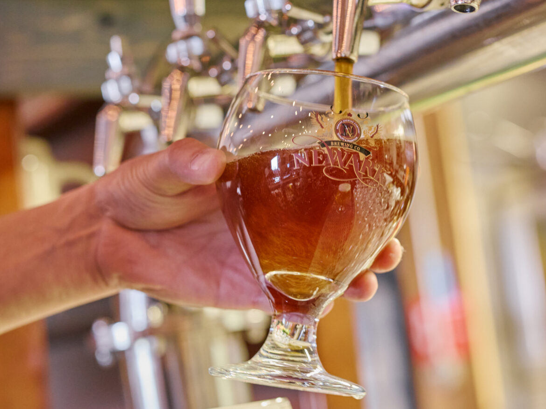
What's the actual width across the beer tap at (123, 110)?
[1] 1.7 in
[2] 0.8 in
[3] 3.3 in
1
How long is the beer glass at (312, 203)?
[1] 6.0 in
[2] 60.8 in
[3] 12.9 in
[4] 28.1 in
1
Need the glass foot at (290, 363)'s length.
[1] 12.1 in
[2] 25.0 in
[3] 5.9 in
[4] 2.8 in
4
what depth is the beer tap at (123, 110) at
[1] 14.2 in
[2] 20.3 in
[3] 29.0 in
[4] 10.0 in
3
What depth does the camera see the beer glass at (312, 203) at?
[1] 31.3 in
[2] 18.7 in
2
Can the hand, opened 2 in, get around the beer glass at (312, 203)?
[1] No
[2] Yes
1
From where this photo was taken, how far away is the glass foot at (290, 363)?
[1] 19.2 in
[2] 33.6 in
1
